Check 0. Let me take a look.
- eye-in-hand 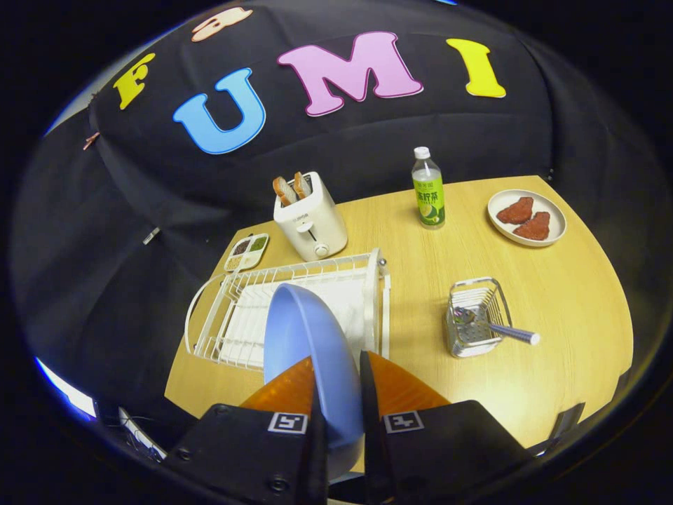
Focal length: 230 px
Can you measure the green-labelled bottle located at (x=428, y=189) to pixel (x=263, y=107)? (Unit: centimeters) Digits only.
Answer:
53.6
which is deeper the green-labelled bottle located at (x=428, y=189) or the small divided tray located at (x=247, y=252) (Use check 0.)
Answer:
small divided tray
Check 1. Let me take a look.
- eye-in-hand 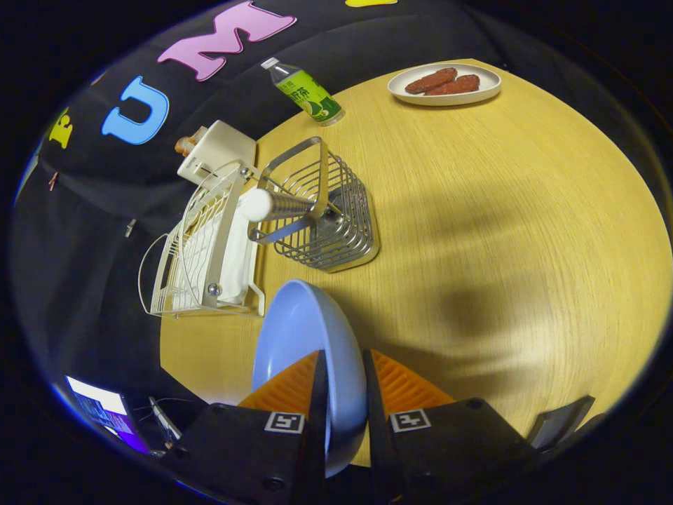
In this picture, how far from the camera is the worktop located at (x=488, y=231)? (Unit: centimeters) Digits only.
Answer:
17.6
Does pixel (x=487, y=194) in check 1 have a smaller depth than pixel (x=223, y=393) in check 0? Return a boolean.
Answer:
True
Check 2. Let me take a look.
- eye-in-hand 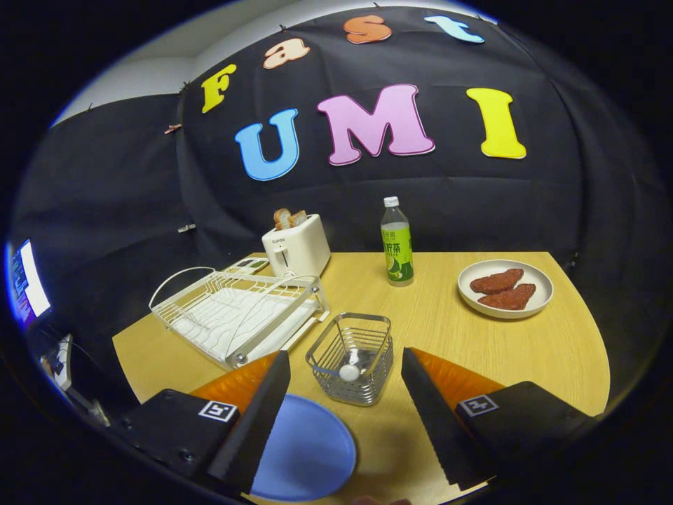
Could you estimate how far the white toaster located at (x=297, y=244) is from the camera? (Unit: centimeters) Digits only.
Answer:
55.0
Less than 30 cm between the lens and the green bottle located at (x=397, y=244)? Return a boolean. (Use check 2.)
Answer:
False
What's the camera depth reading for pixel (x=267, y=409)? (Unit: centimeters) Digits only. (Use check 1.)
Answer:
7.0
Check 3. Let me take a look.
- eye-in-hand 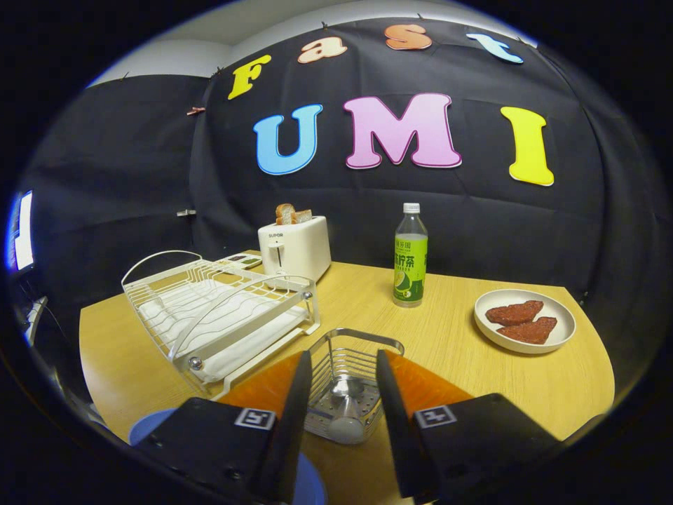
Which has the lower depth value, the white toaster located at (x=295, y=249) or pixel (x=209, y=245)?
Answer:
white toaster located at (x=295, y=249)
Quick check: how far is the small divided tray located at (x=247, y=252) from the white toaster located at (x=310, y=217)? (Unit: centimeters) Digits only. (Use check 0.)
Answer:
33.2
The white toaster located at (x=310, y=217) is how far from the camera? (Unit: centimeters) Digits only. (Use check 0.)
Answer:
47.4
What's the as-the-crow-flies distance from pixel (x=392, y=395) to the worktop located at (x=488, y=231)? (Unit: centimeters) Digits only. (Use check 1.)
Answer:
17.7
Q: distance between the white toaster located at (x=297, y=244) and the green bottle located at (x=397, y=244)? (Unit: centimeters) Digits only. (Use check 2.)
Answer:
23.7
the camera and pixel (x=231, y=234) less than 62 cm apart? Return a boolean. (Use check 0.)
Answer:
False
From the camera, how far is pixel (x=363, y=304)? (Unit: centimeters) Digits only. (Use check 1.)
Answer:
22.5
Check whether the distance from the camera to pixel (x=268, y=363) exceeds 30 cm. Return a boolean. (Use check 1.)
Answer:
False
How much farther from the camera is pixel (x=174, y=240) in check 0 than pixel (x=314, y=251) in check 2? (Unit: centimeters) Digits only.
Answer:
25.9
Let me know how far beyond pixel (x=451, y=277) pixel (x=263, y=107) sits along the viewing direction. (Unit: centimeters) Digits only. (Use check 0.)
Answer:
11.0
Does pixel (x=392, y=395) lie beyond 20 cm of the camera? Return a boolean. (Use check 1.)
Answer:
False
